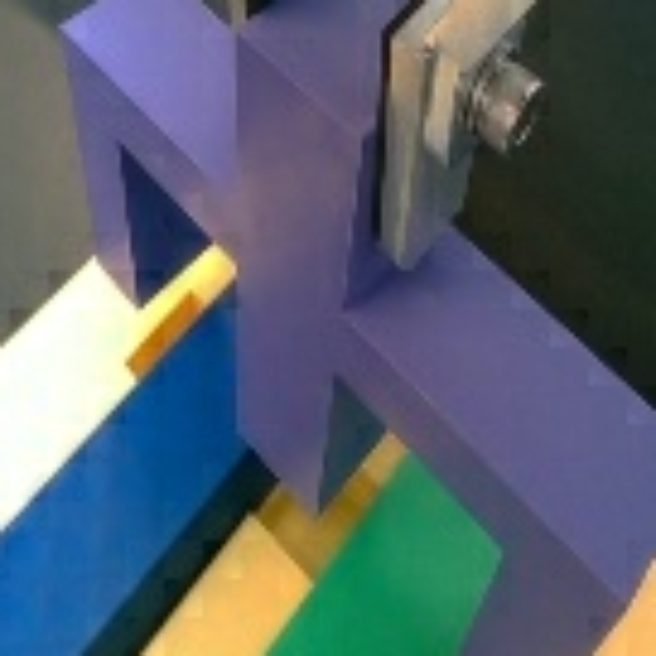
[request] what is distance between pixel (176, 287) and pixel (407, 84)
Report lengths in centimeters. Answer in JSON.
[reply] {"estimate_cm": 17.5}
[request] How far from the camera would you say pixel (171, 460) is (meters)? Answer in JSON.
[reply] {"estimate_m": 0.219}
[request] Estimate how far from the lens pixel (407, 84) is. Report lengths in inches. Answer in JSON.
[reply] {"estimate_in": 4.6}
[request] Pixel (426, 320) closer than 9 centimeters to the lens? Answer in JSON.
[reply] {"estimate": false}
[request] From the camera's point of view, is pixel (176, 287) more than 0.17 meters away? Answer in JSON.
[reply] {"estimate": true}
